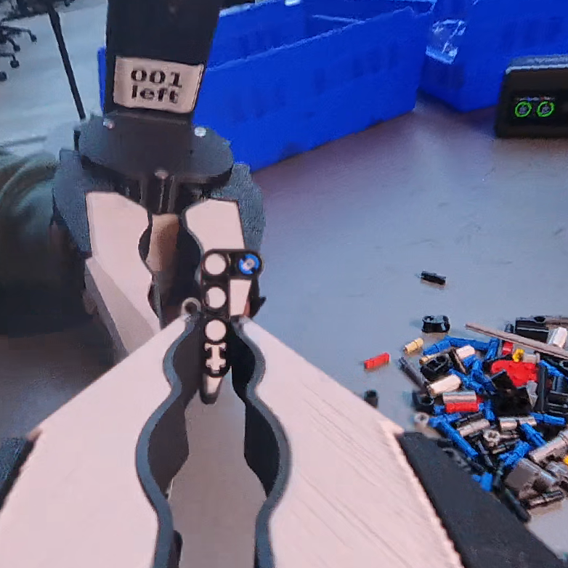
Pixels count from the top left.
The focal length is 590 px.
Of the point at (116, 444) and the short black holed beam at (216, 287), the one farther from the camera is the short black holed beam at (216, 287).
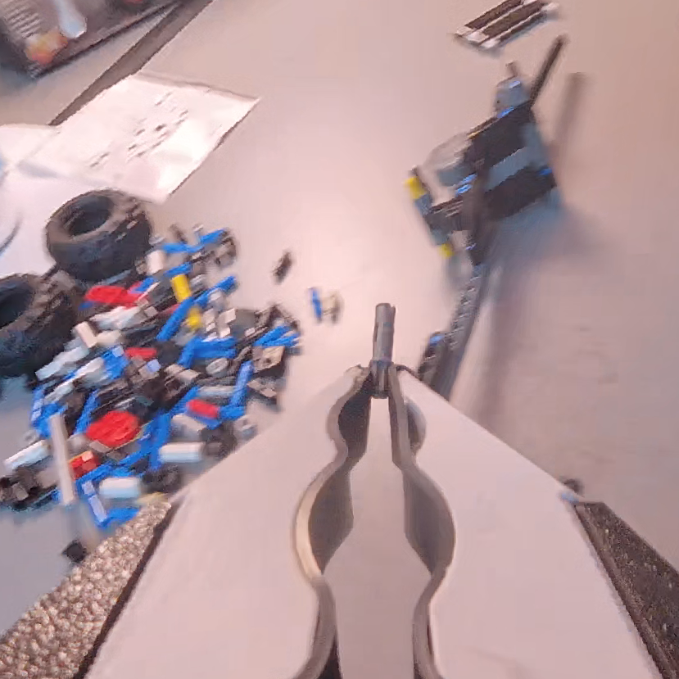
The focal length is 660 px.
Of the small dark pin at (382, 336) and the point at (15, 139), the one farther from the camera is the point at (15, 139).
